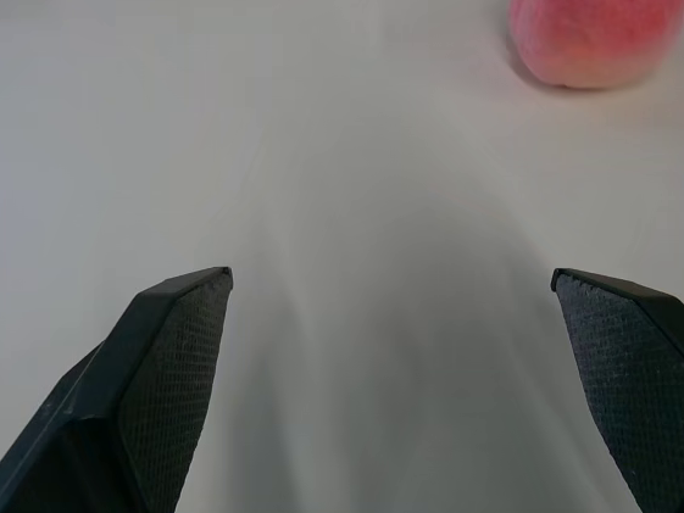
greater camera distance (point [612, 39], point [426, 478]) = point [612, 39]
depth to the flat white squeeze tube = not visible
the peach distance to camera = 16.5 centimeters
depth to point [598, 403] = 8.4 centimeters
